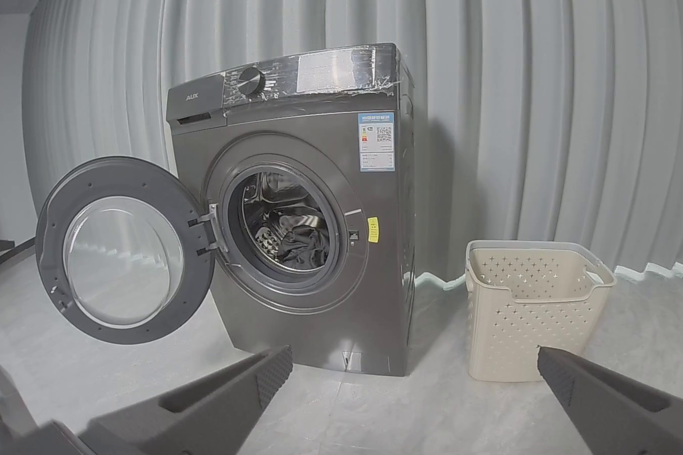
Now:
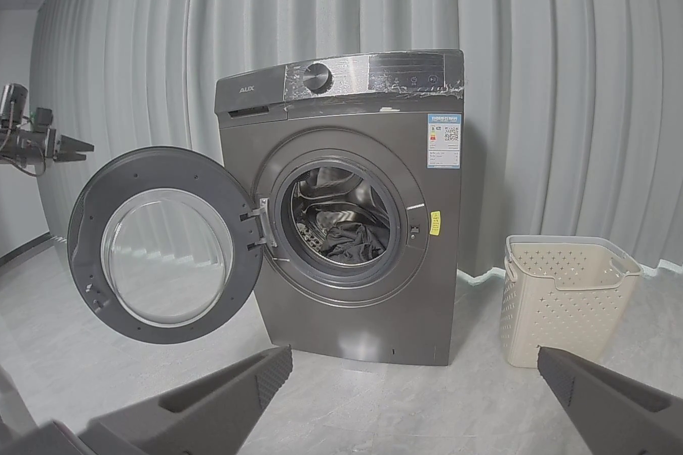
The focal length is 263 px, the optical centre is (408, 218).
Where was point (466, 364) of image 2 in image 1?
[425, 375]
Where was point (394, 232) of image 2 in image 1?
[333, 239]
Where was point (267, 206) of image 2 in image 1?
[216, 211]
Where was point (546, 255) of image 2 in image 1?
[514, 262]
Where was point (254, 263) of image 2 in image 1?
[205, 268]
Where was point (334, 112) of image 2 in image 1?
[269, 116]
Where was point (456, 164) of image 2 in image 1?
[391, 166]
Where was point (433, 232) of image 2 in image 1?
[372, 239]
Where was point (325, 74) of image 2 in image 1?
[257, 78]
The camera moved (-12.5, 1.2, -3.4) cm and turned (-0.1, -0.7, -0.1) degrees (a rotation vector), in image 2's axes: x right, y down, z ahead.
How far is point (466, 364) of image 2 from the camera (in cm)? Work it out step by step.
In image 1: (425, 375)
Lens distortion: too large to triangulate
Depth ≈ 75.6 cm
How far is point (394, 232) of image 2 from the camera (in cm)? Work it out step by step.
In image 1: (333, 239)
Lens distortion: small
With the camera's turn undone = (333, 239) rotated by (0.1, 0.7, 0.1) degrees = (336, 238)
Shift in x = 336 - 394 = -58 px
Pixels from centre = 336 - 408 = -72 px
Depth = (focal length * move right - pixels from centre * move ahead) / shift = (263 * (-12.5) - (-72) * (-3.4)) / (-58) = (-3287.5 - 244.8) / (-58) = -3532.3 / (-58) = 60.9 cm
